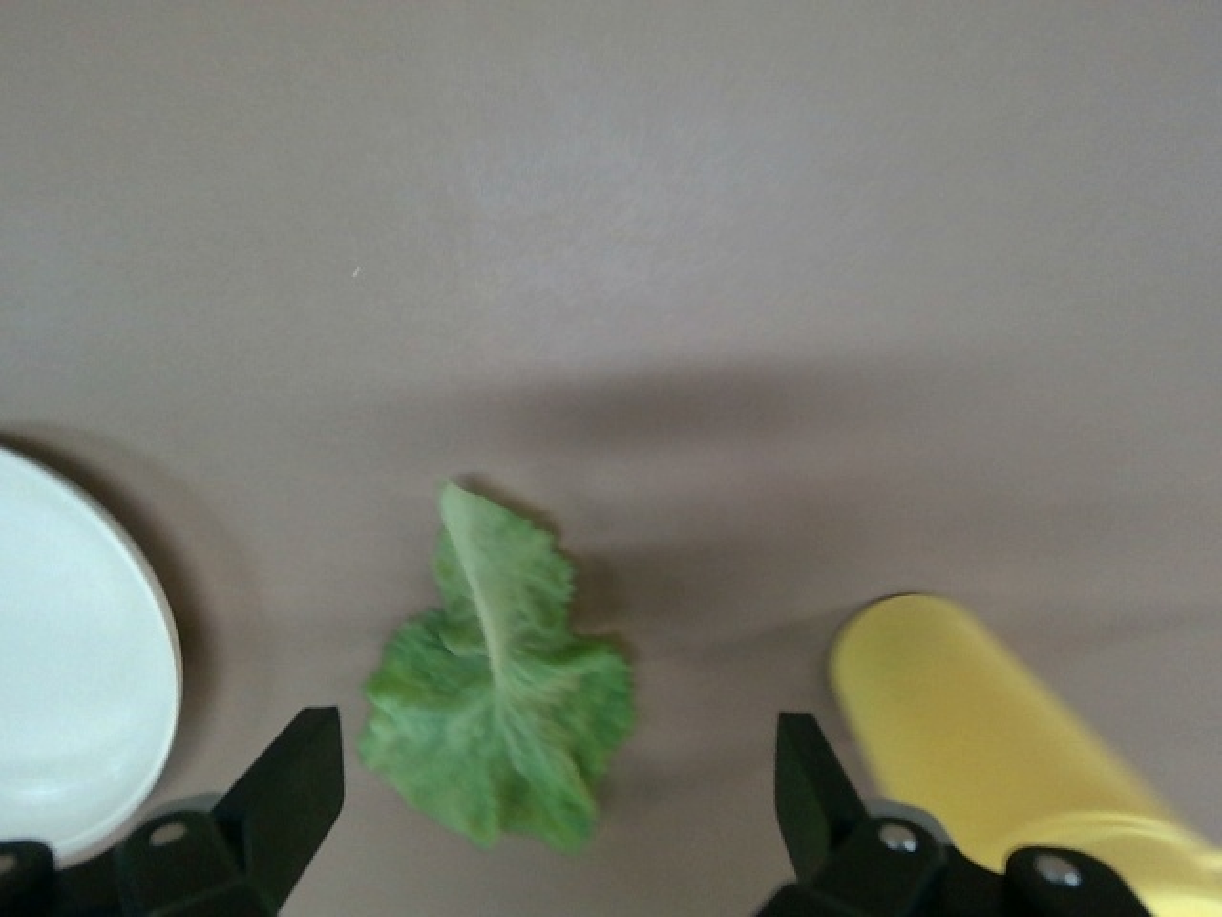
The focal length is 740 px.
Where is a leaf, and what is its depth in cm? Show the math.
Position in the image: (503, 711)
Opposite edges: (394, 636), (630, 729)
Size in pixels = √((630 − 394)² + (729 − 636)²) = 254 px
Physical size ≈ 11.2 cm
Depth = focal length × physical size / size in pixels = 740 × 11.2 / 254 = 32.6 cm
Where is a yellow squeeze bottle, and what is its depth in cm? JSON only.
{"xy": [965, 740], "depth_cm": 21.9}
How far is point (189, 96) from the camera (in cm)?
28.3
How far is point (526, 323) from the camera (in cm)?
29.5
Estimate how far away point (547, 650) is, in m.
0.31
